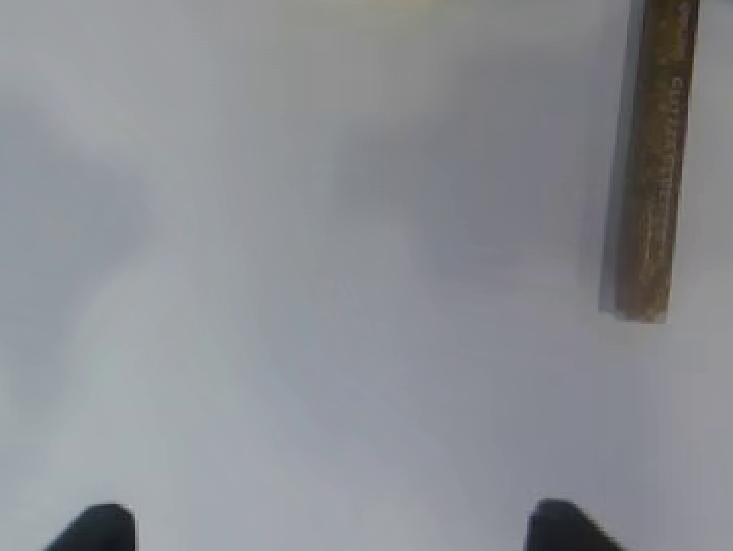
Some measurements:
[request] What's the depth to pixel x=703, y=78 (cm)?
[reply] Around 29.9 centimeters.
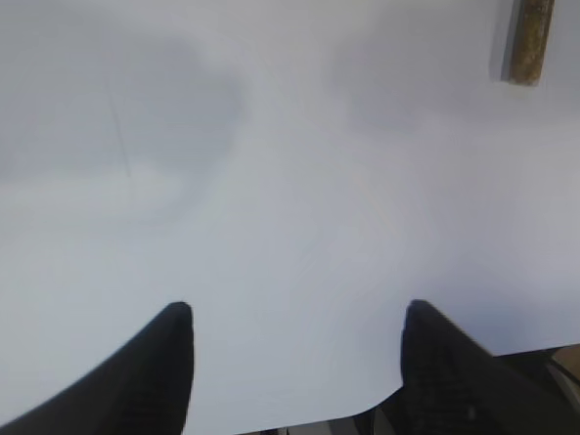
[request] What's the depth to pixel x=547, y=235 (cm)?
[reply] Around 27.5 centimeters.
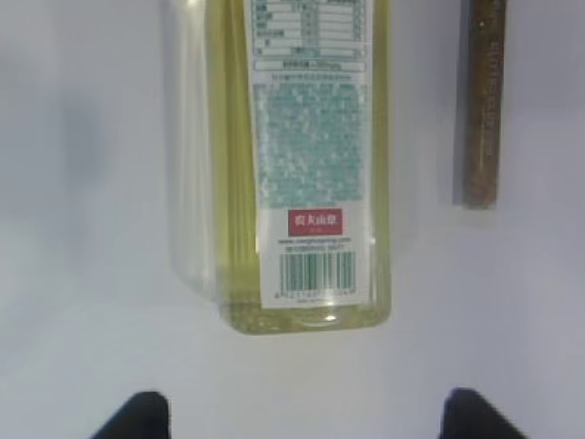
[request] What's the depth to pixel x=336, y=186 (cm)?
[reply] Around 23.6 centimeters.
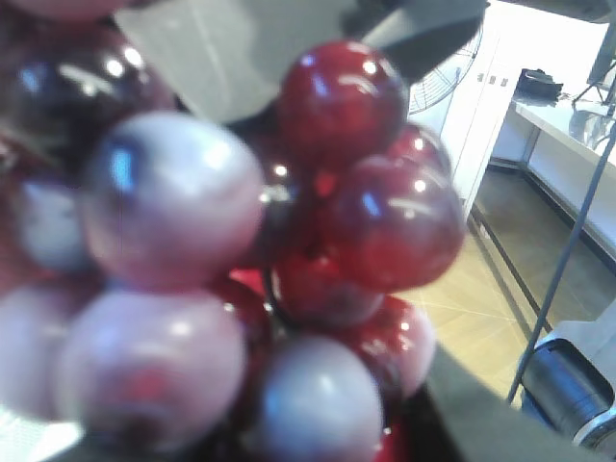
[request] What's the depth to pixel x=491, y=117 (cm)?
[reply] Around 226.7 centimeters.
